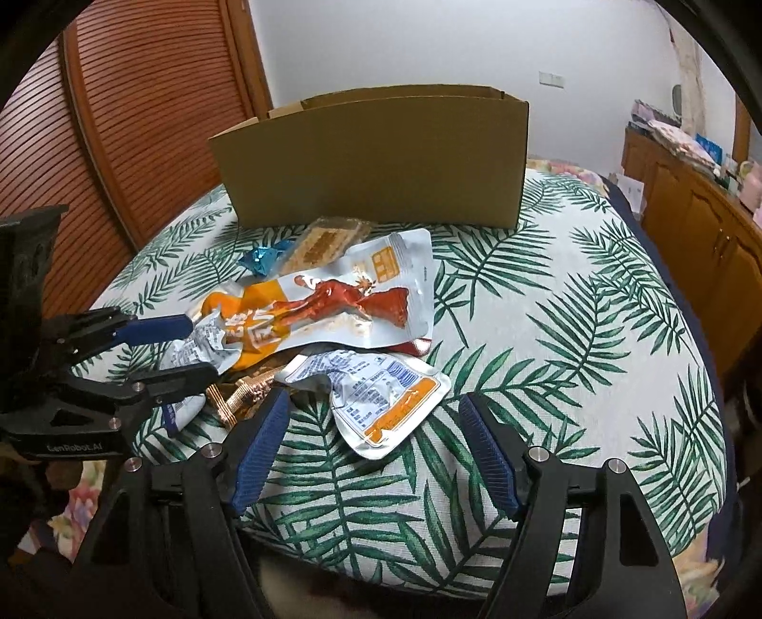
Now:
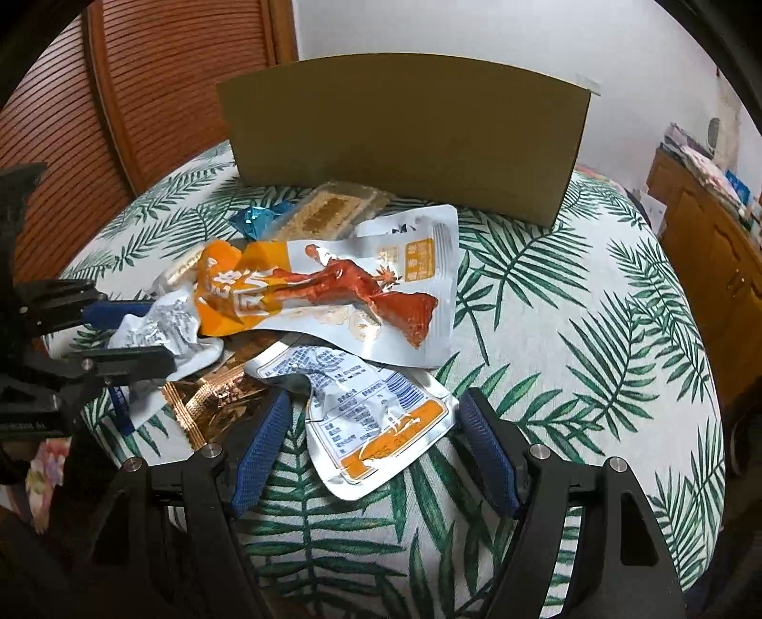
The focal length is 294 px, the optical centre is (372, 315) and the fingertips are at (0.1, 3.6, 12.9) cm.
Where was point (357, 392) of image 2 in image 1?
[366, 379]
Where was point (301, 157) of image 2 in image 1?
[290, 198]
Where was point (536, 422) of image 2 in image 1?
[514, 386]
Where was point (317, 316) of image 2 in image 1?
[322, 328]
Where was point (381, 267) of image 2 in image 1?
[358, 278]
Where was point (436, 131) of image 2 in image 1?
[402, 162]
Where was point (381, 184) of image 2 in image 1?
[363, 215]
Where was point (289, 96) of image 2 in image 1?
[274, 148]
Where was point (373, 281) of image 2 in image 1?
[355, 290]
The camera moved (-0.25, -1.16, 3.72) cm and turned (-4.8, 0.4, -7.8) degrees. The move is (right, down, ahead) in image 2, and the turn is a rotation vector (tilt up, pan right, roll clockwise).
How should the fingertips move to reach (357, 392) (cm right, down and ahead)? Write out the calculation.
Match in image 1: (366, 379)
Lens distortion: small
With the camera's turn undone = (366, 379) rotated by (4.8, -0.4, 7.8) degrees = (357, 352)
Parallax in y = 352 − 392 = -40 px
Pixels from centre = 352 − 315 = 37 px
Depth = (focal length × move down − pixels from centre × move ahead) / parallax = (294 × (-1.16) − 37 × 3.72) / (-40) = (-341.04 − 137.64) / (-40) = -478.68 / (-40) = 12.0 cm
Right of the camera = (x − centre x) × depth / focal length = (357 − 372) × 12.0 / 294 = -0.6 cm
Down from the camera = (y − centre y) × depth / focal length = (392 − 315) × 12.0 / 294 = 3.1 cm
From the fingertips = (right, down, depth) − fingertips = (-0.6, 3.1, 12.0) − (0.1, 3.6, 12.9) = (-0.7, -0.5, -0.9) cm
Between the fingers? yes
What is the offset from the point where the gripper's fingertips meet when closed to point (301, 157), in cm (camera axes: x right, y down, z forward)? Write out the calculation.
Match in image 1: (290, 198)
Lens distortion: too large to triangulate
Depth ≈ 22.8 cm
Right of the camera ≈ -6.3 cm
Down from the camera ≈ -14.0 cm
From the fingertips = (right, down, depth) − fingertips = (-6.3, -14.0, 22.8) − (0.1, 3.6, 12.9) = (-6.4, -17.6, 9.9) cm
Between the fingers? no
